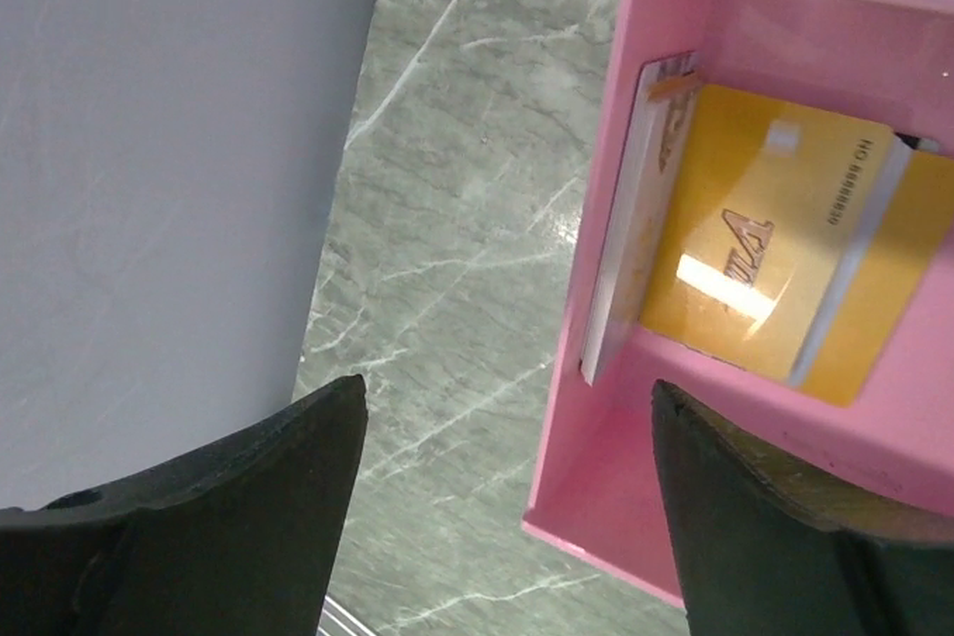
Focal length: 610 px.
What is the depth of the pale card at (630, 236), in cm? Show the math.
Real span: about 9.5 cm
Opposite edges: (594, 382), (676, 54)
Span in pixels = sqrt((676 - 594)^2 + (382 - 54)^2) = 338 px
Depth = focal length * real span / span in pixels = 610 * 9.5 / 338 = 17.1 cm
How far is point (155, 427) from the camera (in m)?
0.32
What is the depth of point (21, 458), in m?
0.25
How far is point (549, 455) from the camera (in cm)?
19.1
